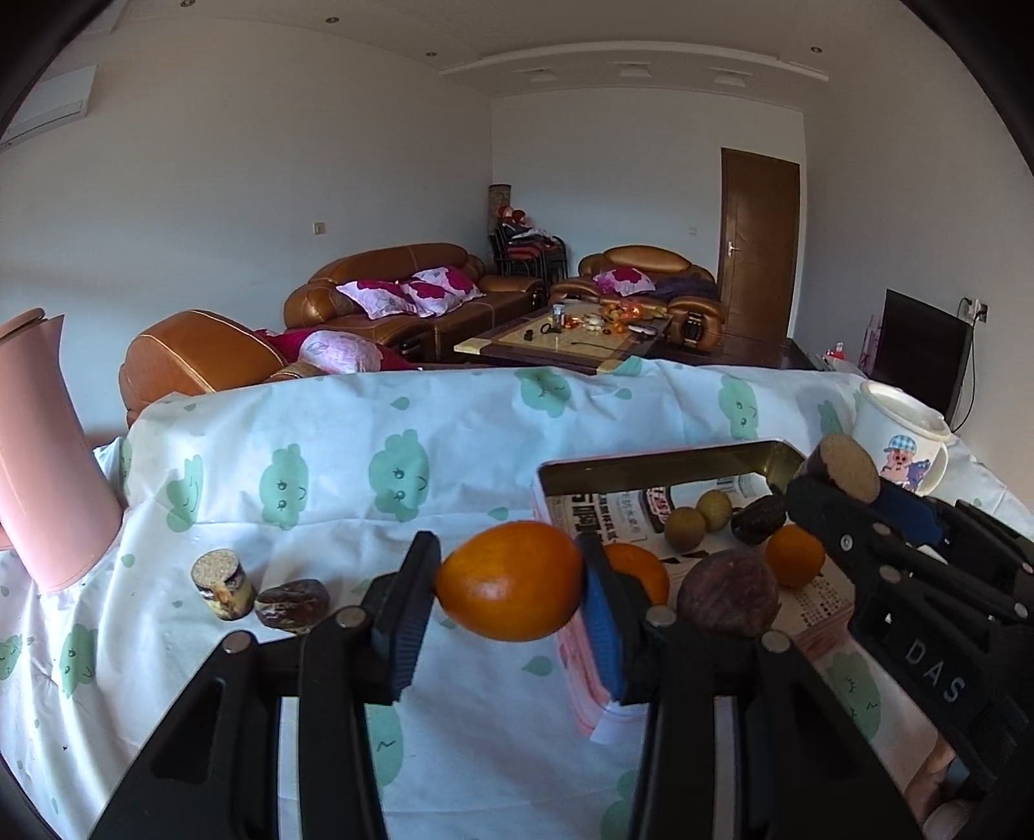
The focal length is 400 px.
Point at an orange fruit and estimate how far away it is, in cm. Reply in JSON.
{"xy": [510, 581], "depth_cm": 9.2}
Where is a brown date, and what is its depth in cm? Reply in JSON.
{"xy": [292, 604], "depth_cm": 15.9}
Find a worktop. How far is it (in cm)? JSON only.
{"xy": [323, 478], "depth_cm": 26.6}
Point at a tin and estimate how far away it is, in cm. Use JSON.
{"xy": [659, 455], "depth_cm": 24.0}
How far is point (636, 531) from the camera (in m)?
0.237
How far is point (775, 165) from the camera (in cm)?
265.6
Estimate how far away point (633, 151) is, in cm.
323.9
